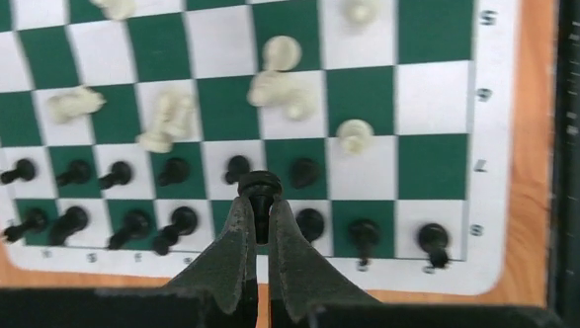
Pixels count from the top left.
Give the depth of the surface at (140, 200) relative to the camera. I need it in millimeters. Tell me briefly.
Estimated at 272 mm.
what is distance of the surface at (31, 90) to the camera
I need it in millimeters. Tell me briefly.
It's 263 mm away.
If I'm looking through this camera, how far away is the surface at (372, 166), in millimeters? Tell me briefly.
Roughly 238 mm from the viewpoint.
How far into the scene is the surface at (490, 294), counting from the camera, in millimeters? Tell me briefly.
It's roughly 250 mm from the lens.
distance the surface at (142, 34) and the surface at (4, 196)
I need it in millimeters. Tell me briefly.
Estimated: 163 mm.
